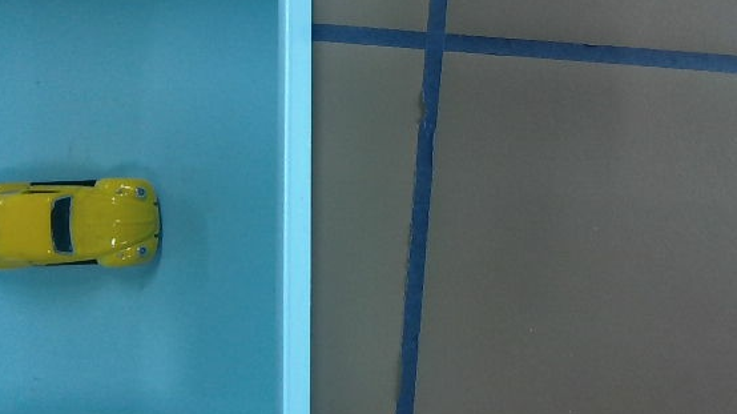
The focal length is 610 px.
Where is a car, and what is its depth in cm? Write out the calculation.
Location: (77, 224)
Edges: (77, 183), (78, 264)
Size in pixels = √((78 - 77)² + (264 - 183)²) = 81 px
Physical size ≈ 4.3 cm
Depth = focal length × physical size / size in pixels = 610 × 4.3 / 81 = 32.4 cm
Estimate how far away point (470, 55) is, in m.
0.36
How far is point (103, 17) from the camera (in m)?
0.35
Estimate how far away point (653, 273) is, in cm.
35.5
